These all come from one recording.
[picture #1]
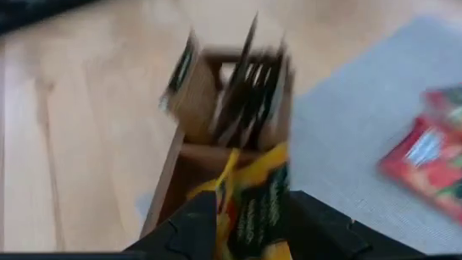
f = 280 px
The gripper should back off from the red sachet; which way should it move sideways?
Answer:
Left.
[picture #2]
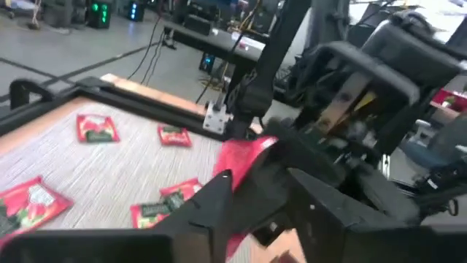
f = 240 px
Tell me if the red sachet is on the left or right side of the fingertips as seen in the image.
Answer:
Left.
